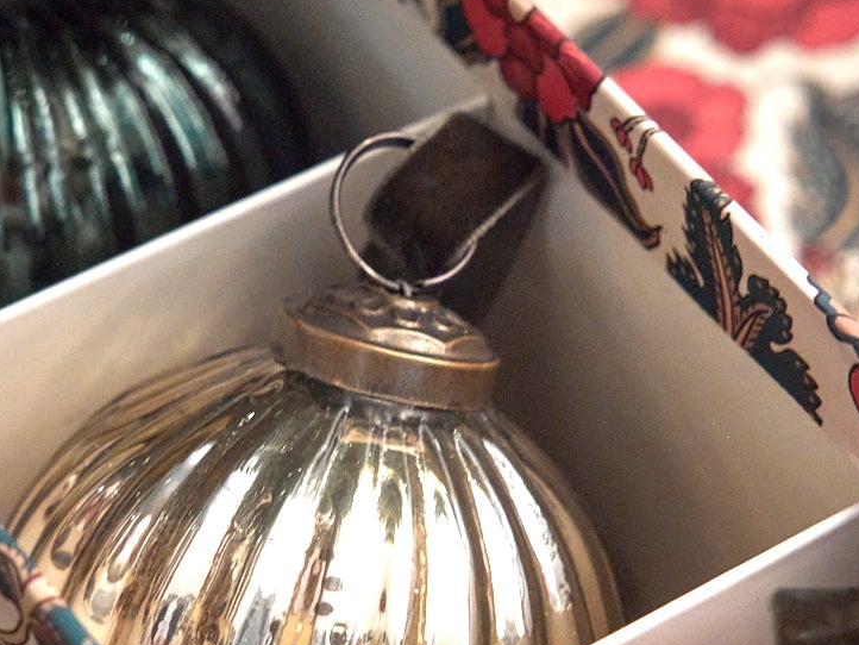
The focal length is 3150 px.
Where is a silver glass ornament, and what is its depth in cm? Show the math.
Position in the image: (319, 540)
Edge pixels: (38, 565), (588, 520)
Apparent span = √((588 − 38)² + (565 − 520)²) = 552 px
Physical span ≈ 7.2 cm
Depth = focal length × physical span / apparent span = 3150 × 7.2 / 552 = 41.1 cm
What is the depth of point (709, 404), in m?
0.44
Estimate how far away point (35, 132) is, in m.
0.47
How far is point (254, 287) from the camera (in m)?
0.46
